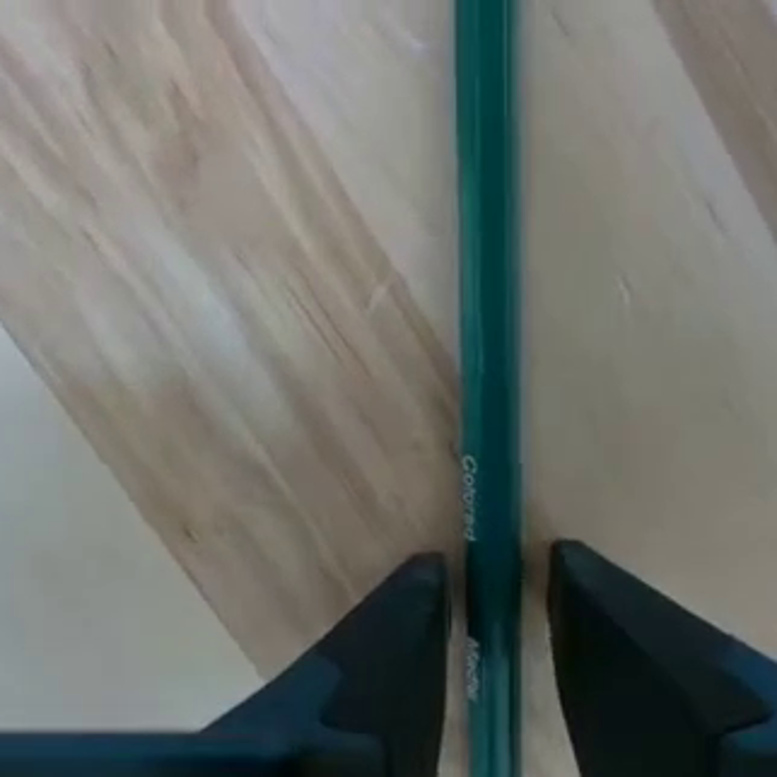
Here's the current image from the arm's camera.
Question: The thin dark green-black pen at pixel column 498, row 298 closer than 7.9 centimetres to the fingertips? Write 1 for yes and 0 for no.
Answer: 1

